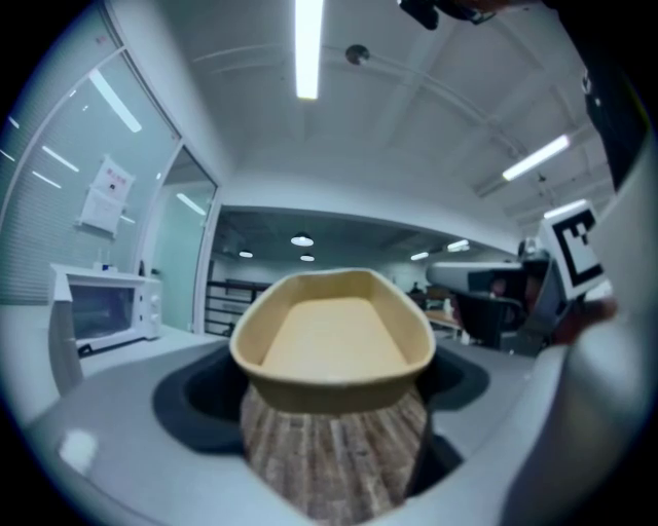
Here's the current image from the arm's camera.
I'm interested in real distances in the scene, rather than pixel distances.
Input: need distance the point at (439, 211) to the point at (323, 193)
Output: Approximately 2.20 m
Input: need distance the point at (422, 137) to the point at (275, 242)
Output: Approximately 5.90 m
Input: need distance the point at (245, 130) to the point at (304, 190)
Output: Approximately 1.65 m
